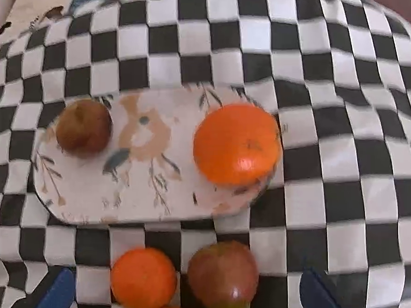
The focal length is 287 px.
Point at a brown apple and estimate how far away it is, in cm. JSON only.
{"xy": [84, 125], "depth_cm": 28.2}
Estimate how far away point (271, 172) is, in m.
0.27
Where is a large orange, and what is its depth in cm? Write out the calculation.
Location: (236, 145)
Endpoints: (193, 148), (280, 143)
Size in the image = √((280 − 193)² + (148 − 143)²) = 87 px
Physical size ≈ 7.9 cm
Distance = focal length × physical size / size in the image = 287 × 7.9 / 87 = 26.1 cm
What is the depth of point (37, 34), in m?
0.34
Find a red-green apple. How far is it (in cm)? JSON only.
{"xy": [222, 276], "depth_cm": 23.5}
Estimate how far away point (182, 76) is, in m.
0.33
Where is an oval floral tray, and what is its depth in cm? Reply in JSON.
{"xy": [113, 192], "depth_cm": 30.9}
